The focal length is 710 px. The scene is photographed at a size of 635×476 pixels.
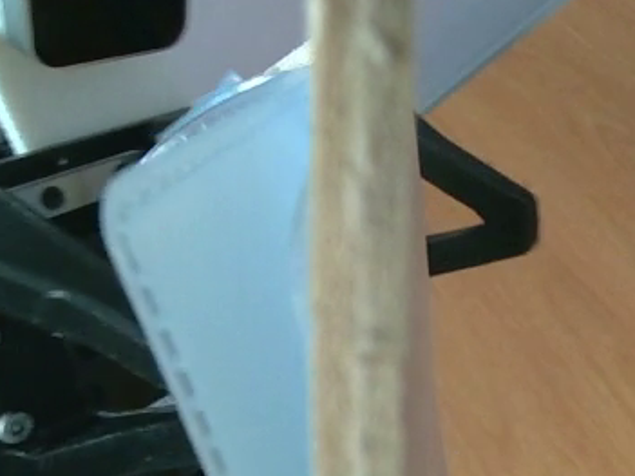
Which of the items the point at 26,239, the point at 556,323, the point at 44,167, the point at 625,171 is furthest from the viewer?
the point at 625,171

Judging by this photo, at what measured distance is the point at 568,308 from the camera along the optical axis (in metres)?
0.478

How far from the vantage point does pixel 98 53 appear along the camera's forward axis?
0.179 meters

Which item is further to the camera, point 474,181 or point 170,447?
point 474,181

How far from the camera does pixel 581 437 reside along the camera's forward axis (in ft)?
1.397

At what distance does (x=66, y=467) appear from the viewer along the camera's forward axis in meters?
0.150

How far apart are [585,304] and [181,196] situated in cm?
45.2

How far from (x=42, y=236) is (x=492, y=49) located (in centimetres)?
64.1

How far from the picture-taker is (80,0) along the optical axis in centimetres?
17.0

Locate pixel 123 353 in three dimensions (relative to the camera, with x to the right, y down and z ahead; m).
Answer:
(-0.033, 0.020, 0.127)

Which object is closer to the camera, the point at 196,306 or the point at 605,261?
the point at 196,306

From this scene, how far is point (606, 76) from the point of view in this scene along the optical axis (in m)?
0.568

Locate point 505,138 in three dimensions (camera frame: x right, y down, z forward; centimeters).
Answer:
(15.8, -8.3, 59.4)

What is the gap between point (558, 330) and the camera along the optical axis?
0.474 m

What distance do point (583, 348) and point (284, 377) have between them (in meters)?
0.432

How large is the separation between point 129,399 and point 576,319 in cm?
37.9

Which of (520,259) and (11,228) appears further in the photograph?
(520,259)

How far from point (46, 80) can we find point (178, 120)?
3.1 centimetres

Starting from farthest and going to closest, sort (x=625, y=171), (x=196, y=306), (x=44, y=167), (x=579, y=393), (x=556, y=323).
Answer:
(x=625, y=171) → (x=556, y=323) → (x=579, y=393) → (x=44, y=167) → (x=196, y=306)

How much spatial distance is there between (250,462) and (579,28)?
0.626m

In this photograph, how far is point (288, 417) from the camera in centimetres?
6.9

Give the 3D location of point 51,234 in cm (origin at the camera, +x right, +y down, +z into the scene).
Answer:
(-4.8, 0.0, 13.6)

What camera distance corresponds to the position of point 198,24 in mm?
617
